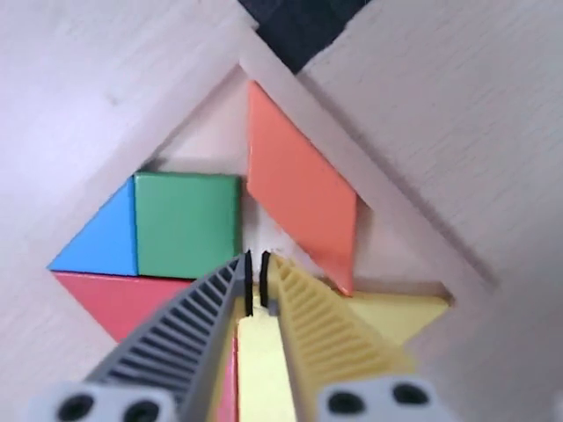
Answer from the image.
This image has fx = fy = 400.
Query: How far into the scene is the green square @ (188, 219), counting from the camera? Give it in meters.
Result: Roughly 0.135 m.
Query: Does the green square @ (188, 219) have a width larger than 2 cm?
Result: Yes.
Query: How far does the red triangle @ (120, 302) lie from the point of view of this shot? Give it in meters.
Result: Roughly 0.143 m.
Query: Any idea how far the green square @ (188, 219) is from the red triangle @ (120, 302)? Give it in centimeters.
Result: Roughly 4.1 cm.
